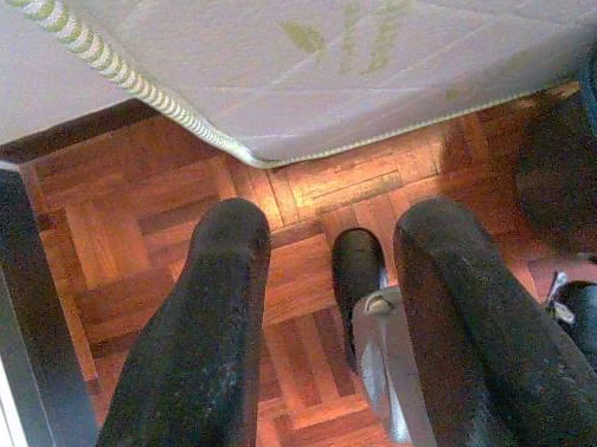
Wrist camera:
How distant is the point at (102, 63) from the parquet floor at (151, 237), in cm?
~50.9 cm

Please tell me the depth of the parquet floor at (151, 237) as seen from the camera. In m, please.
~0.653 m

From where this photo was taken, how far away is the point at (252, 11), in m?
~0.169 m

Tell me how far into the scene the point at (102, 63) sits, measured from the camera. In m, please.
~0.168 m

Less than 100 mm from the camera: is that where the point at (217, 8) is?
No

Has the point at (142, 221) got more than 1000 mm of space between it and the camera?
No

